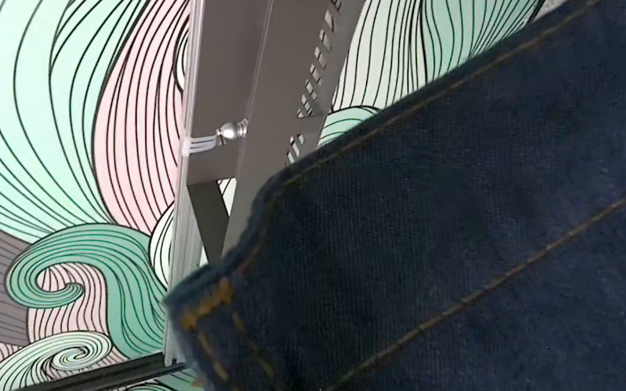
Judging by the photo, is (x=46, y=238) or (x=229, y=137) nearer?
(x=229, y=137)

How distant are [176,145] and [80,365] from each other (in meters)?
0.481

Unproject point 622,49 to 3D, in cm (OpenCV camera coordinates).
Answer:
(6.1, -2.8, 10.6)

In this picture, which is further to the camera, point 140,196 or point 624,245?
point 140,196

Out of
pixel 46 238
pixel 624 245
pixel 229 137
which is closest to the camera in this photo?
pixel 624 245

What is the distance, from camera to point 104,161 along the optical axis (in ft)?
1.714

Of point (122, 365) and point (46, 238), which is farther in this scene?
point (122, 365)

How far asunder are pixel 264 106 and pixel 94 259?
0.430m

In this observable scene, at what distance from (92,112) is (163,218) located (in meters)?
0.202

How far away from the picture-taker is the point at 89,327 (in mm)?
757

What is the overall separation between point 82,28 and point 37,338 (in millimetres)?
503

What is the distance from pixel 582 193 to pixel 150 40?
0.404 metres

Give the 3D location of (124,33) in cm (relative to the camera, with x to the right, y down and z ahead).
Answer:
(-16.5, -13.4, 41.7)

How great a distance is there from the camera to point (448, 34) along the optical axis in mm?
597

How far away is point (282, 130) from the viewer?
0.347m

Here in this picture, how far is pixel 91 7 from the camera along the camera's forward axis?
1.269 ft

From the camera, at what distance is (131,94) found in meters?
0.472

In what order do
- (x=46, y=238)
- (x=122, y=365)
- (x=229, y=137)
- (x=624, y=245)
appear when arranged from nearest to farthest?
1. (x=624, y=245)
2. (x=229, y=137)
3. (x=46, y=238)
4. (x=122, y=365)

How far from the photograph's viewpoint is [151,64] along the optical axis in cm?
45.5

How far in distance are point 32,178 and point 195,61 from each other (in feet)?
0.719

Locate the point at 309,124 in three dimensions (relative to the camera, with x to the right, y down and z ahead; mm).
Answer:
(-3, -48, 353)

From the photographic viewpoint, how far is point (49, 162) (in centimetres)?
49.1

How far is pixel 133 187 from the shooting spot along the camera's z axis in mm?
575
